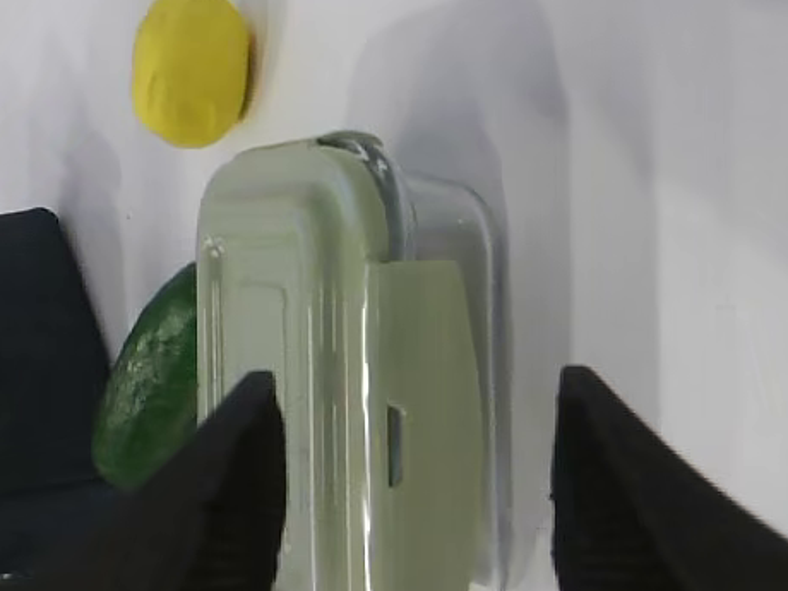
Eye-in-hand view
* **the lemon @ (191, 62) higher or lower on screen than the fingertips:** higher
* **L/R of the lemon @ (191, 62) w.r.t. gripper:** left
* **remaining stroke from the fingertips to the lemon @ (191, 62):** 9.1 inches
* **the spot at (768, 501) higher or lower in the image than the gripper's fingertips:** lower
